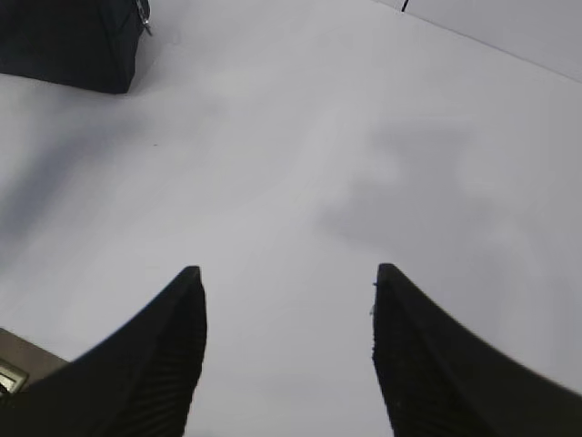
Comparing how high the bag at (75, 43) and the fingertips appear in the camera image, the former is higher.
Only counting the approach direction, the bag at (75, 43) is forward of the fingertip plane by 36.5 centimetres.
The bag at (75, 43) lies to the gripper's left.
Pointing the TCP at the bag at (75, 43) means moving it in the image up.
